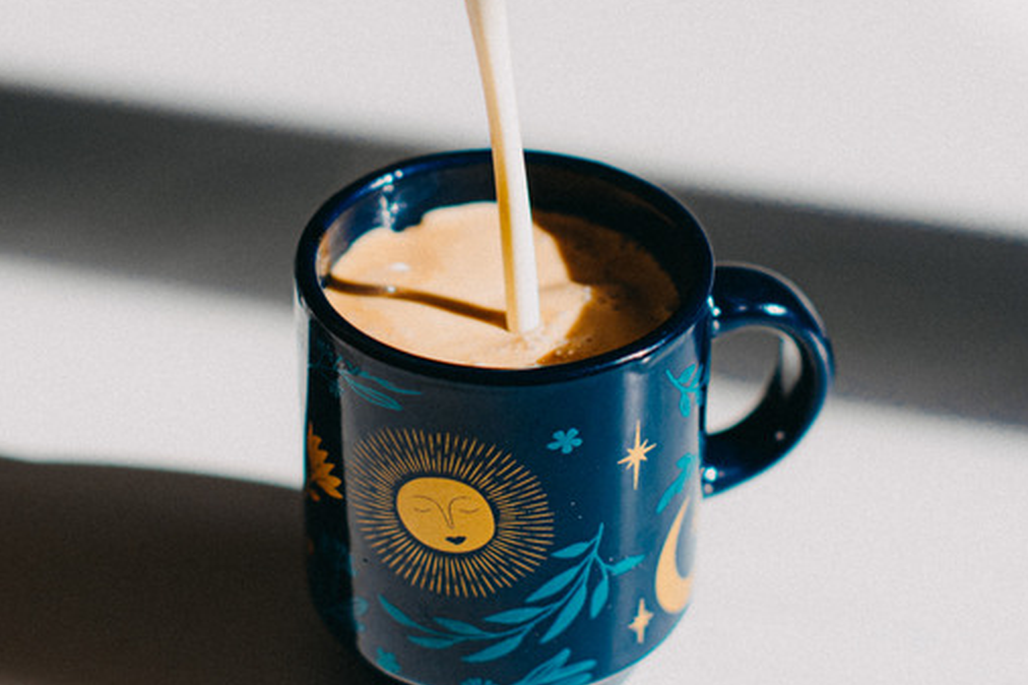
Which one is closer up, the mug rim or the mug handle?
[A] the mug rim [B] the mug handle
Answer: [A] the mug rim
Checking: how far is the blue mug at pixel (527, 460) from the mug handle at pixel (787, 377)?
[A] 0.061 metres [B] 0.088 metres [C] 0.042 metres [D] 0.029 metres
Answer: [B] 0.088 metres
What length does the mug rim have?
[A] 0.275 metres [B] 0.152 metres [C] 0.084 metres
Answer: [C] 0.084 metres
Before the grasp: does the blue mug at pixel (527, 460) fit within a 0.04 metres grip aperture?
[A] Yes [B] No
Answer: [B] No
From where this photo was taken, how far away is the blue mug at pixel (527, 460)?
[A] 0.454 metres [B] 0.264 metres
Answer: [A] 0.454 metres
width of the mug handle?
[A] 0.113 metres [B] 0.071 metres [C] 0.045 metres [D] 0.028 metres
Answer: [D] 0.028 metres
